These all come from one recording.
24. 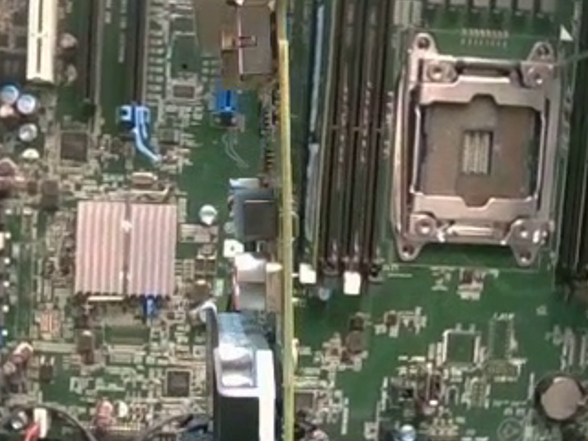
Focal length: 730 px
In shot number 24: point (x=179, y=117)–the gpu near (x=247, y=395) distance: 22 centimeters
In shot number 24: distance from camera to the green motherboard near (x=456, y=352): 35 centimeters
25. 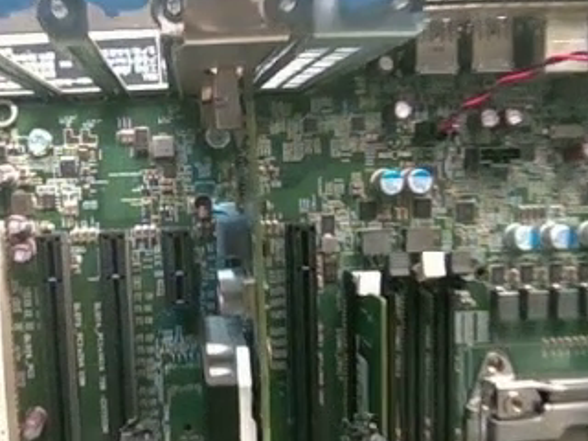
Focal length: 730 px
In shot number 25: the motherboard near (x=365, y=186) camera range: 25 centimeters
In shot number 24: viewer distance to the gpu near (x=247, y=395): 13 centimeters
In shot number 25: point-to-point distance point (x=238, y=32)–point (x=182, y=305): 13 centimeters
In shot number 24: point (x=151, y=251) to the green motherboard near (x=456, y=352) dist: 15 centimeters
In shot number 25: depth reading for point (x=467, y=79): 25 centimeters
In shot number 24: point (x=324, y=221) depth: 33 centimeters
